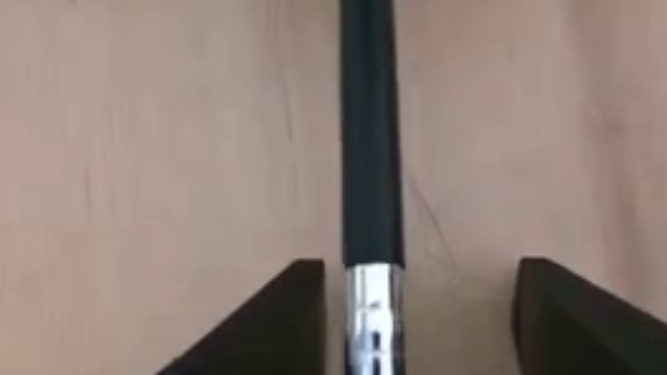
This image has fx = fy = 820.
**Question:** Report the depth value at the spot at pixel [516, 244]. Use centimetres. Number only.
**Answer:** 11.1

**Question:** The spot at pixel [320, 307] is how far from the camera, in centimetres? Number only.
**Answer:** 9.3

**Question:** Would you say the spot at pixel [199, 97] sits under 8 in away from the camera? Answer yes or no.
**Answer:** yes

